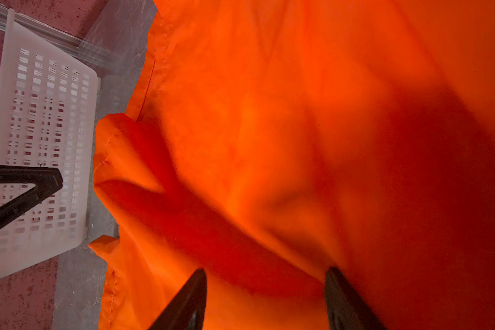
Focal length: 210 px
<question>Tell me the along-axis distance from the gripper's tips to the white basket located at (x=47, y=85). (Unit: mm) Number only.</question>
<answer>258</answer>
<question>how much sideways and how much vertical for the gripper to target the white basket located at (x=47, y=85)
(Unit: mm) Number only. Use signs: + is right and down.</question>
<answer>-310, -45</answer>
